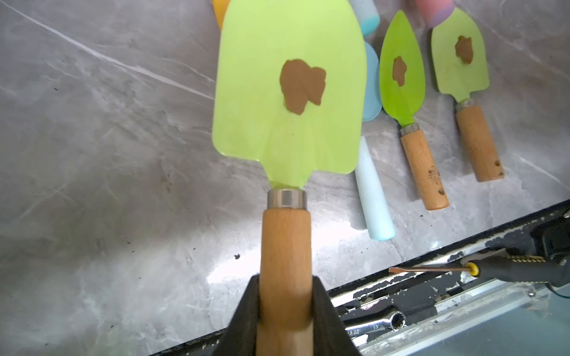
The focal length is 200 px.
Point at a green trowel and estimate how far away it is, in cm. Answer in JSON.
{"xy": [402, 76], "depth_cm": 22.8}
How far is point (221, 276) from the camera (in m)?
0.209
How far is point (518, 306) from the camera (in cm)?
25.0
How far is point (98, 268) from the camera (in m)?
0.195
